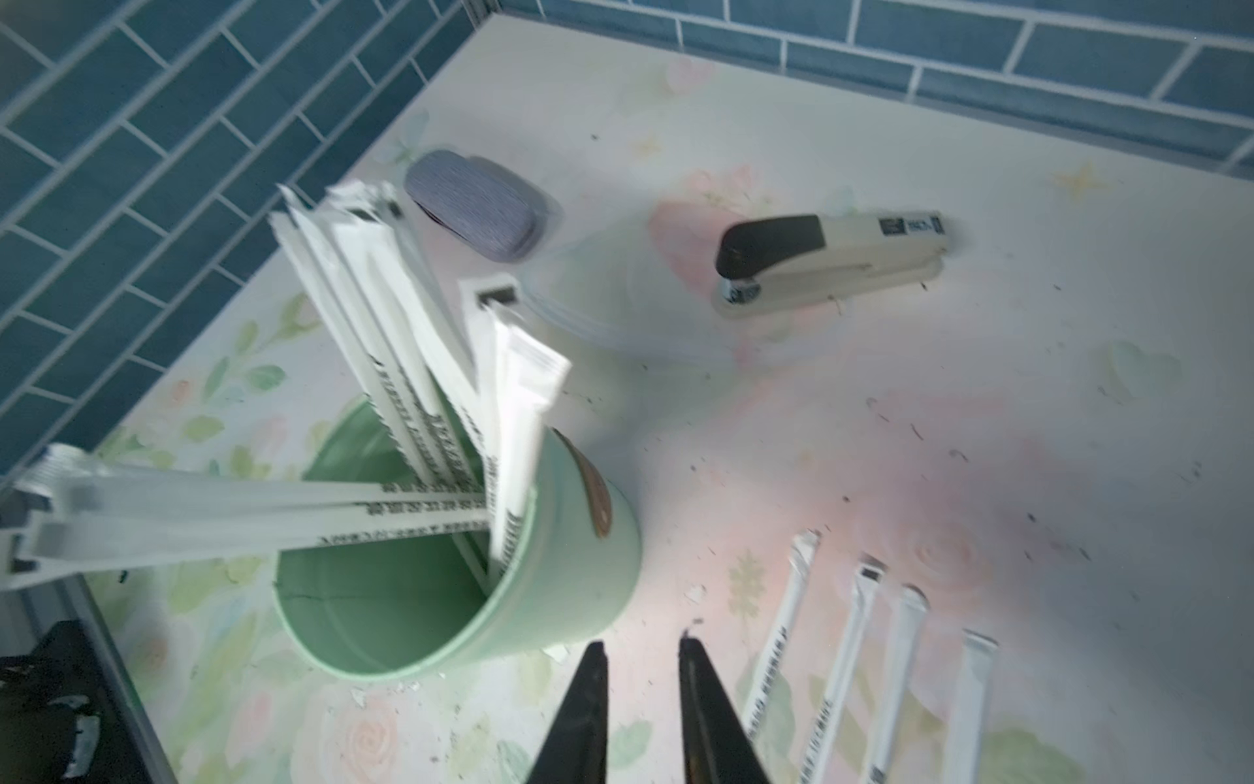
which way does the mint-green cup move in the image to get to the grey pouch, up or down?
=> up
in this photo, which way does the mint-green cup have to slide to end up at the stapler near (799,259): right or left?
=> right
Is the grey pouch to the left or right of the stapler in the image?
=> left
